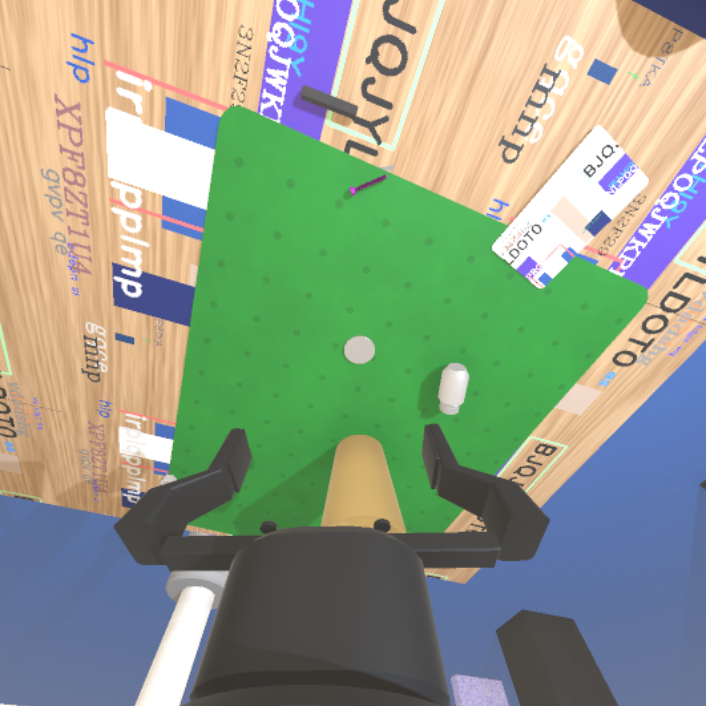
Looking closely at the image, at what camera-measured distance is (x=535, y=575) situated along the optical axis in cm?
158.1

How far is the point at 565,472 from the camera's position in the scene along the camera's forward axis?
1.086ft

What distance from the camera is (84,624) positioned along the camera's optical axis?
1834 millimetres

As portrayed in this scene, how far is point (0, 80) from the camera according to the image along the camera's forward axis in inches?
6.74

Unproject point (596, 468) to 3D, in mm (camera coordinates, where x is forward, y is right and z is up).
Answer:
(1214, 946, -448)

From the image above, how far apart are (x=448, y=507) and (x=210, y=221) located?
14.56 inches

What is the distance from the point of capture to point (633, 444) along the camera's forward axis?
1155mm

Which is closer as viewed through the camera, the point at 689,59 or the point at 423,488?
the point at 689,59

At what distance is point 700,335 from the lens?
0.838 feet

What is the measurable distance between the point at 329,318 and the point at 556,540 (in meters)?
1.776

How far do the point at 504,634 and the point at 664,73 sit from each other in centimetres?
253.7

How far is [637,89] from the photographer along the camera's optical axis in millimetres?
180

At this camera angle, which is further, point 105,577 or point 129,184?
point 105,577

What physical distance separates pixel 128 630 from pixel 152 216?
279.0 centimetres

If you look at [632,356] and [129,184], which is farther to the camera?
[632,356]

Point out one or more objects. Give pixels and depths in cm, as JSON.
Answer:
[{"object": "card", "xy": [571, 208], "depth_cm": 20.6}, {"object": "plug", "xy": [452, 387], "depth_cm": 25.0}, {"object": "coin", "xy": [359, 350], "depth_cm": 25.4}, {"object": "bolt", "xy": [366, 185], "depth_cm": 19.6}, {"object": "cup", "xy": [360, 487], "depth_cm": 23.9}]

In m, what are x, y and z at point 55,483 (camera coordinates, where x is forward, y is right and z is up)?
(0.333, -0.334, -0.145)

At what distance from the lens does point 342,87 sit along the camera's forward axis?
176 mm
